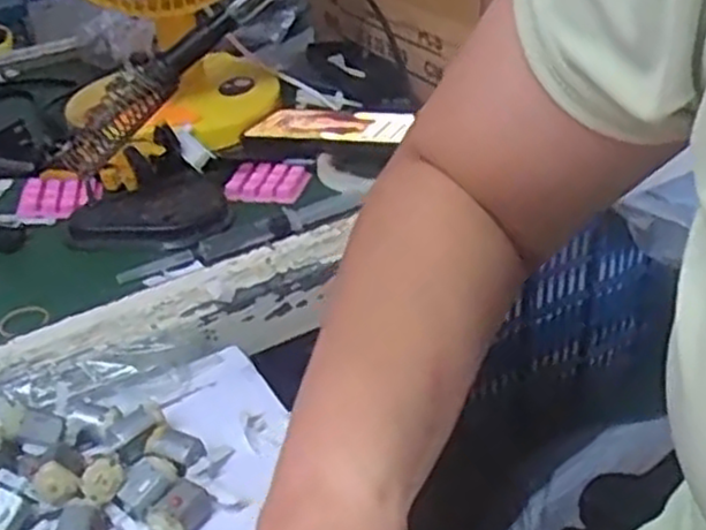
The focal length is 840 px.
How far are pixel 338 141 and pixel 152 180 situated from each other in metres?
0.149

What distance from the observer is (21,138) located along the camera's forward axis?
720 millimetres

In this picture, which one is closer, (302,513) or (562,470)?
(302,513)

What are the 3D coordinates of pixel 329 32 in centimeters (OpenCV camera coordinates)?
(-2.4, -23.2, 83.4)

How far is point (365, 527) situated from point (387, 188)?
0.182 m

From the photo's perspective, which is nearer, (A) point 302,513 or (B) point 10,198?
(A) point 302,513

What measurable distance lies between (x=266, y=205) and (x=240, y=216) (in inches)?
0.94

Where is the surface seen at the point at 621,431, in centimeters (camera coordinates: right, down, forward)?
(31.1, 19.3, 98.4)

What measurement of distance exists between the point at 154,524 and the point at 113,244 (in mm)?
250

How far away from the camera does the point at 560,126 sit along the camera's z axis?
341 mm

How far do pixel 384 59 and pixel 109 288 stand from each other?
14.81 inches

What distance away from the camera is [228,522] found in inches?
14.96

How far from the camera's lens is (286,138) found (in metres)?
0.678

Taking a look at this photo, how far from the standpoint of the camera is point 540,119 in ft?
1.132

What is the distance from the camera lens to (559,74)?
0.304 metres

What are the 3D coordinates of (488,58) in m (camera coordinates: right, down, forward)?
(0.058, -0.088, 0.357)

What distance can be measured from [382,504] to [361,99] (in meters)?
0.559

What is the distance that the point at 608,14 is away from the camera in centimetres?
28.0

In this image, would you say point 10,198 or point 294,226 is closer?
point 294,226

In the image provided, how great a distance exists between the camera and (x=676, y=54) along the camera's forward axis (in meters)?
0.259

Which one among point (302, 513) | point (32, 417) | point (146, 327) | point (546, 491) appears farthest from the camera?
point (546, 491)

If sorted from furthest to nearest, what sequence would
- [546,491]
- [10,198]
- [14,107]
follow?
1. [546,491]
2. [14,107]
3. [10,198]

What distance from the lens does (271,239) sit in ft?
1.845
